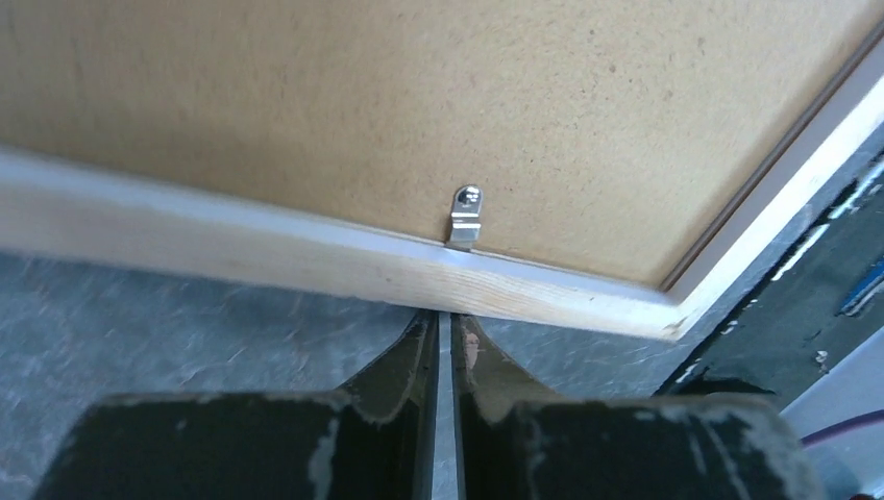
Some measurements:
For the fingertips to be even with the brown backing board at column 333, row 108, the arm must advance 1.0 cm.
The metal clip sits 4.0 cm from the gripper's fingertips.
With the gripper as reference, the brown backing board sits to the left.
